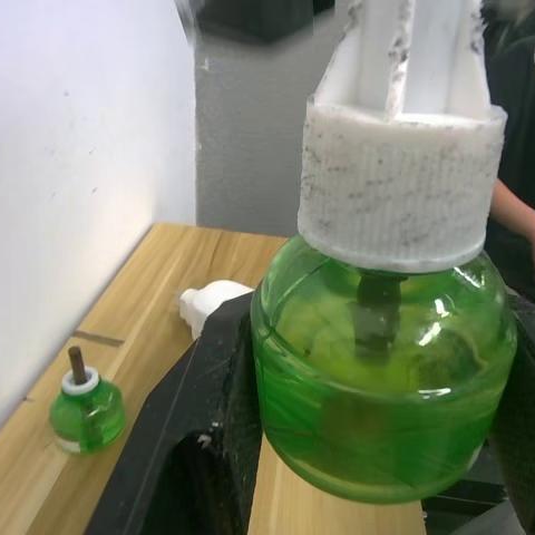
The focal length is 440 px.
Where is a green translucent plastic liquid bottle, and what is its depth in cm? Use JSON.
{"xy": [390, 378], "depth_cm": 6.2}
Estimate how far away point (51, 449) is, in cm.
29.2
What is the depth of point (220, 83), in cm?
66.1
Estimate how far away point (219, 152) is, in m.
0.730
